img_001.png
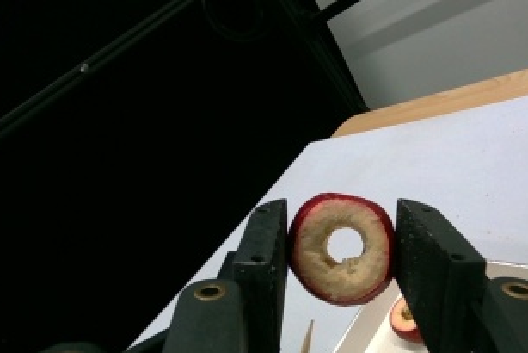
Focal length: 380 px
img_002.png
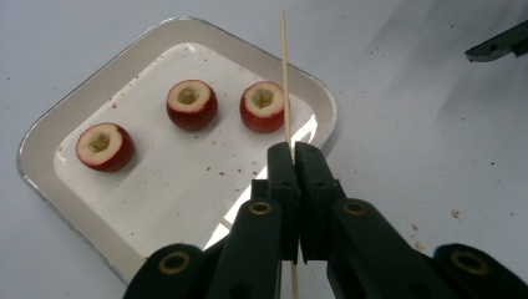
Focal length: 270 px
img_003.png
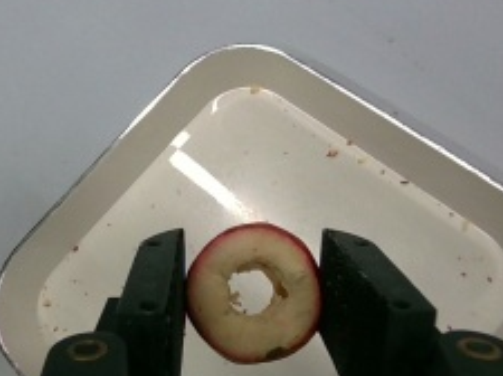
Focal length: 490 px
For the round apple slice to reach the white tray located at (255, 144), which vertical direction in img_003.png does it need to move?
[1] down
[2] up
2
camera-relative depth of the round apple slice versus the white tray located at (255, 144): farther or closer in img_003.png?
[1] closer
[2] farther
1
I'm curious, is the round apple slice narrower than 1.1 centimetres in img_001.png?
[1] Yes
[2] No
2
